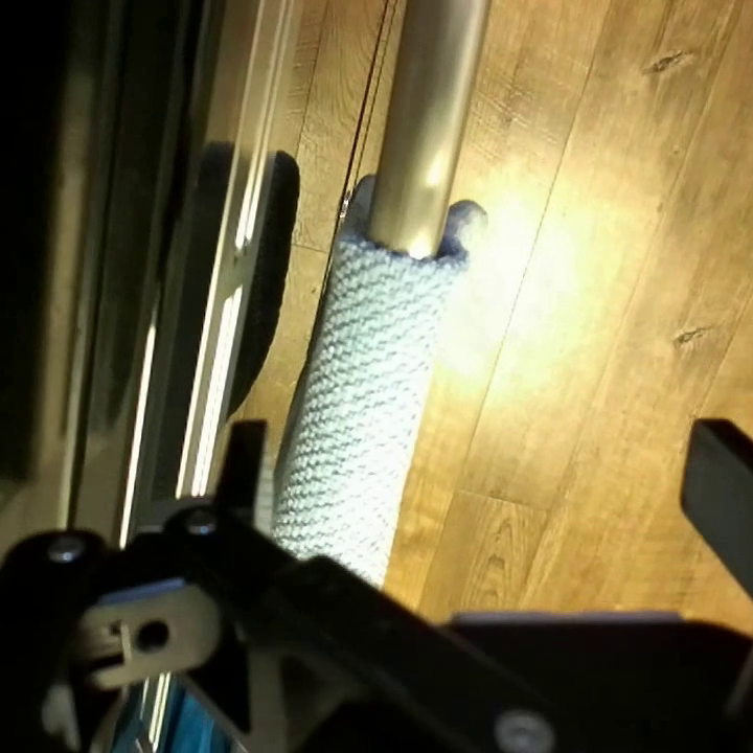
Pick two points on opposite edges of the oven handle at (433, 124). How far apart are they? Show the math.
True span ≈ 2.2 cm
Opposite edges: (387, 116), (464, 130)
Apparent span = √((464 − 387)² + (130 − 116)²) = 78 px
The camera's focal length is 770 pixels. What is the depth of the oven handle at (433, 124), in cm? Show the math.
Distance = focal length × true span / apparent span = 770 × 2.2 / 78 = 21.7 cm
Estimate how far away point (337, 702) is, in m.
0.083
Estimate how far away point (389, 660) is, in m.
0.082
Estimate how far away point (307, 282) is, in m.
1.118
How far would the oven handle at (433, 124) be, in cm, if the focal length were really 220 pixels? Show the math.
Distance = focal length × true span / apparent span = 220 × 2.2 / 78 = 6.2 cm
